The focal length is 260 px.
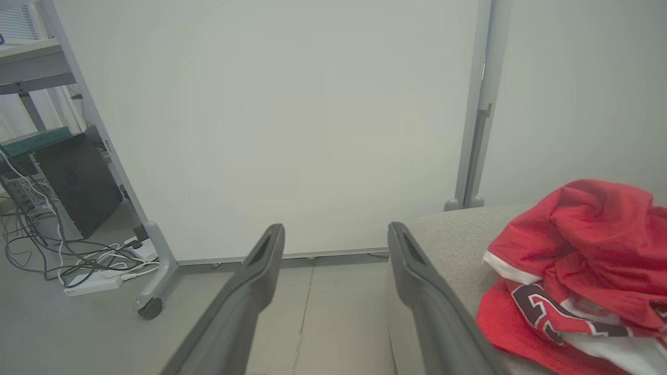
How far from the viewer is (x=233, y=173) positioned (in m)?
0.721

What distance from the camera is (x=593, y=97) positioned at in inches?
24.19

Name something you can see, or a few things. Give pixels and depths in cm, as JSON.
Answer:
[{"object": "clothing", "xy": [583, 271], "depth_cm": 21.7}, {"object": "dark computer case", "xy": [78, 183], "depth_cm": 126.4}]

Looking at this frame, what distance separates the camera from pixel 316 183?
2.412 feet

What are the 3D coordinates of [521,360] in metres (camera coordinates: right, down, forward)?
(0.168, 0.154, 0.222)

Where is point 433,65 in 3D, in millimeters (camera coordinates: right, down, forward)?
(238, -286, 601)

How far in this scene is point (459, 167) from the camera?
0.714 m

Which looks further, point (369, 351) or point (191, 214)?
point (191, 214)

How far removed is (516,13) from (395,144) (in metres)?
0.385

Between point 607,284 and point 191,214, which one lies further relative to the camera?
point 191,214

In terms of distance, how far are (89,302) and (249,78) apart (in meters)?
0.910

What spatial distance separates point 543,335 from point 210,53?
2.415ft

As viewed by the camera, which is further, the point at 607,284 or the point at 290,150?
the point at 290,150

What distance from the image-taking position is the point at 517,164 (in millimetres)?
707

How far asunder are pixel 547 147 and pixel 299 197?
69.5 cm

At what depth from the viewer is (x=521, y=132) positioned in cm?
66.8

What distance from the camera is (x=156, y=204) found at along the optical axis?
76.5 centimetres

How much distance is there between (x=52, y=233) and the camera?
1136 mm
